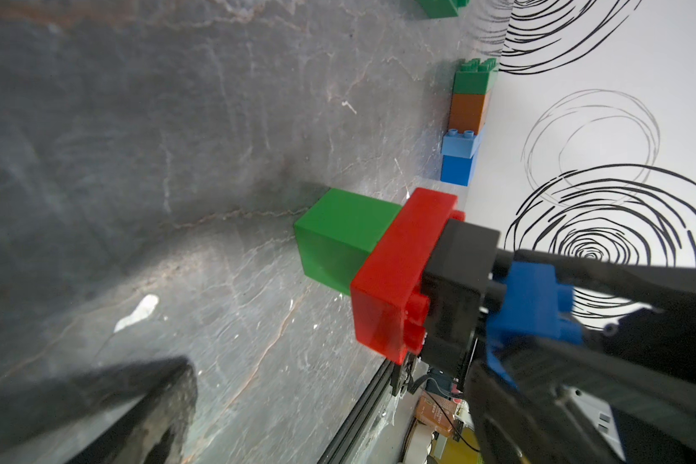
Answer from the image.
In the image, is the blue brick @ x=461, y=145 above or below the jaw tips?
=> Above
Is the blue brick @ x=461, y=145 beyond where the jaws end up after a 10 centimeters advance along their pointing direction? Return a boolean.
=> True
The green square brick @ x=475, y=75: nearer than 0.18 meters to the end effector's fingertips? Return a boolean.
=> False
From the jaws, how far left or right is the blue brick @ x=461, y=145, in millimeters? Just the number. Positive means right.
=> 143
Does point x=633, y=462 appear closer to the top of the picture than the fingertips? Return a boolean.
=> False
